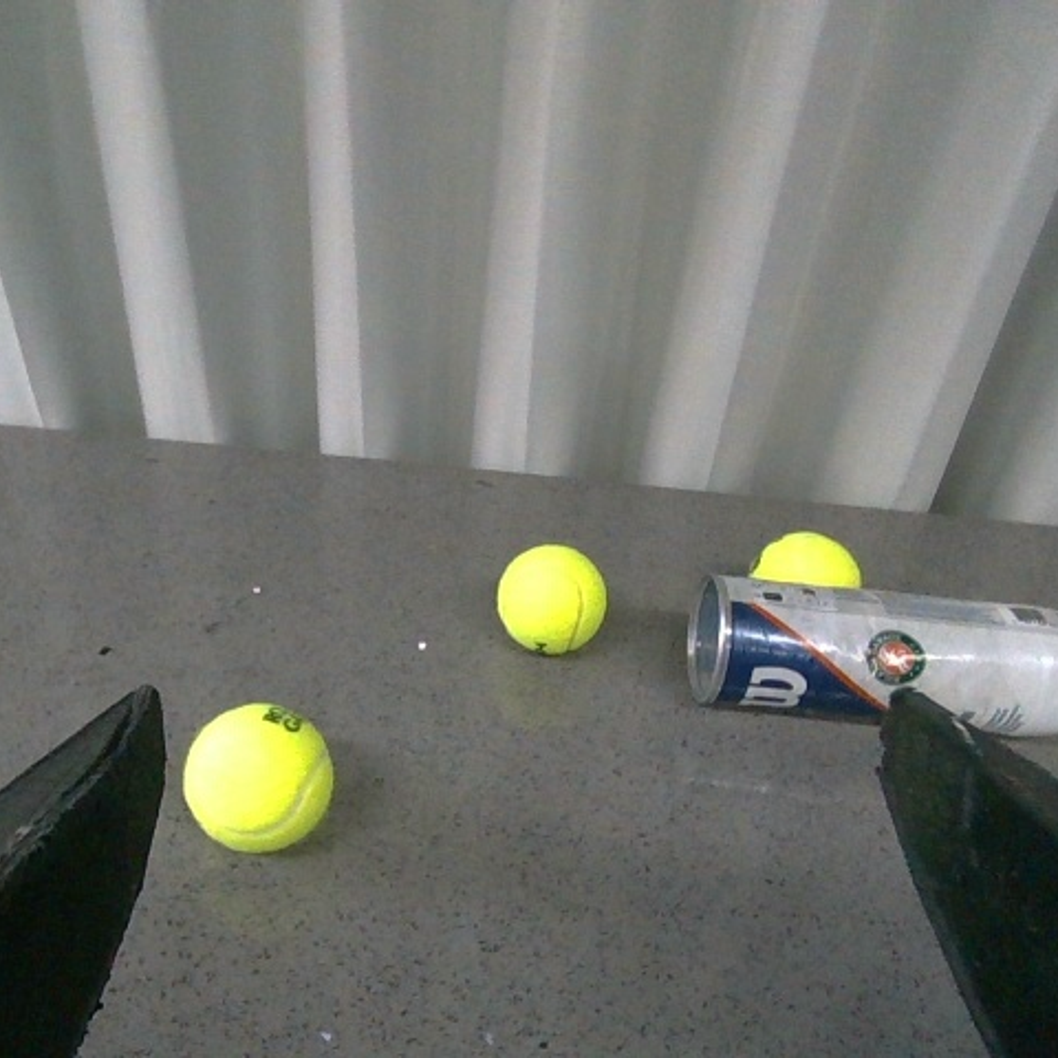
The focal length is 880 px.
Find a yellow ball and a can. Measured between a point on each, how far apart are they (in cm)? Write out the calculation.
Yellow ball: at (256, 776), depth ~ 37.5 cm
Can: at (796, 649), depth ~ 47.2 cm
Difference across the image ~ 27.4 cm
Depth difference = 47.2 - 37.5 = 9.7 cm
Straight-line distance = sqrt(difference across the image**2 + depth difference**2) = sqrt(27.4**2 + 9.7**2) = 29.1 cm
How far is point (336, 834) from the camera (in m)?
0.417
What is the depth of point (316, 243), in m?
0.659
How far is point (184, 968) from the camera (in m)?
0.356
